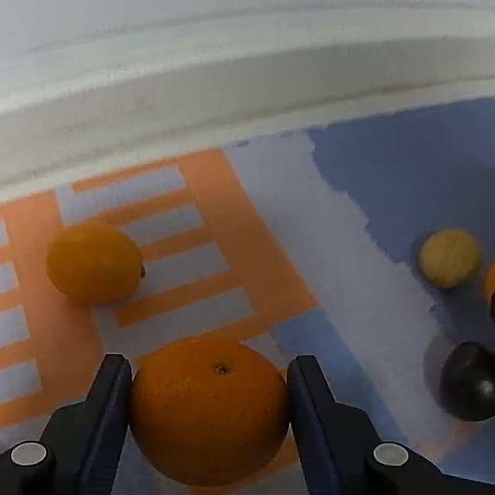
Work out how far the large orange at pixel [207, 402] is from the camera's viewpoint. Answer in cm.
Approximately 10.2 cm.
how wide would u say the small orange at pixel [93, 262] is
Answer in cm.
Looks like 3.7 cm.
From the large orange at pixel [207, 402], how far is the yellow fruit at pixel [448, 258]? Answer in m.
0.133 m
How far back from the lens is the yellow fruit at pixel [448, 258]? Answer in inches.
The yellow fruit at pixel [448, 258] sits about 7.1 in away.
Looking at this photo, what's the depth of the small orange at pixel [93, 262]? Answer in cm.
Looks like 16.8 cm.
